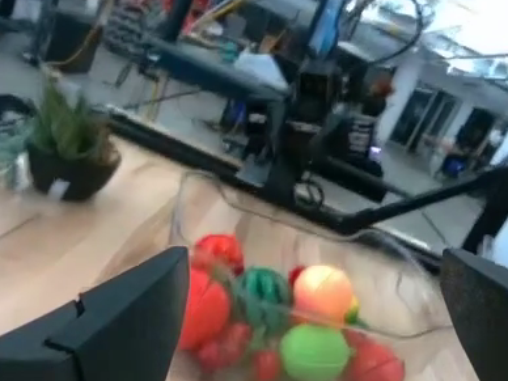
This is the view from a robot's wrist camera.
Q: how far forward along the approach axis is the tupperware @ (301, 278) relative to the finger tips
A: ~21.6 cm
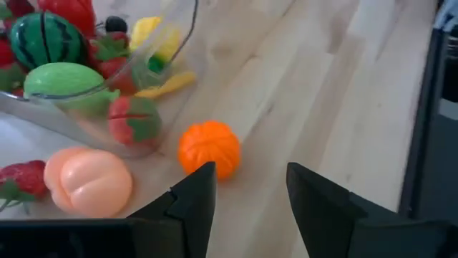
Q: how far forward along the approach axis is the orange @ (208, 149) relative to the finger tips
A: ~6.7 cm
